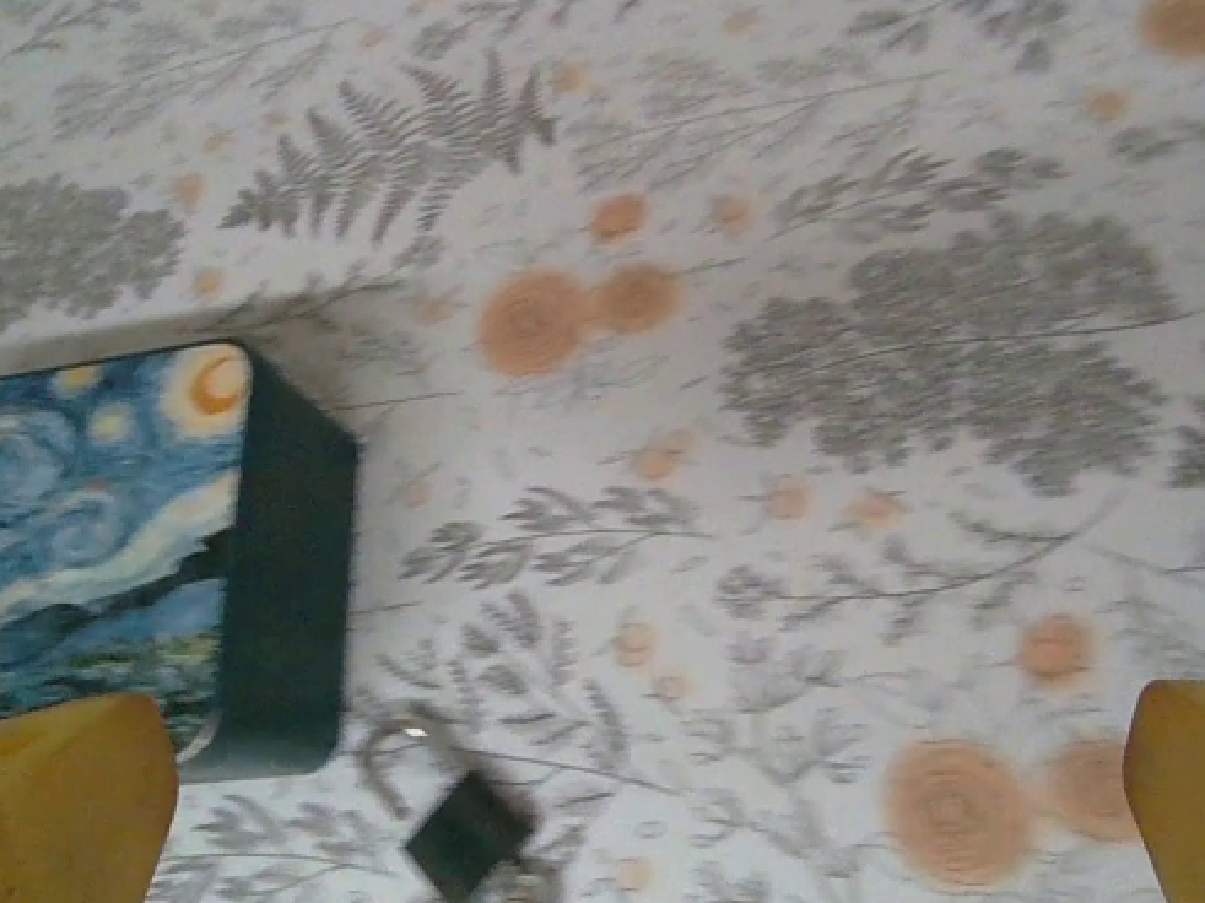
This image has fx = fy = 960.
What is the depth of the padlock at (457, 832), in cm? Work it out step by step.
Physical size ≈ 3.1 cm
Endpoints: (417, 862), (502, 799)
Apparent size = √((502 - 417)² + (862 - 799)²) = 106 px
Distance = focal length · physical size / apparent size = 960 · 3.1 / 106 = 28.1 cm
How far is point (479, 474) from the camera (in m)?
0.35
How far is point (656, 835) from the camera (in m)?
0.29
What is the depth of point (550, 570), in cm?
32.9
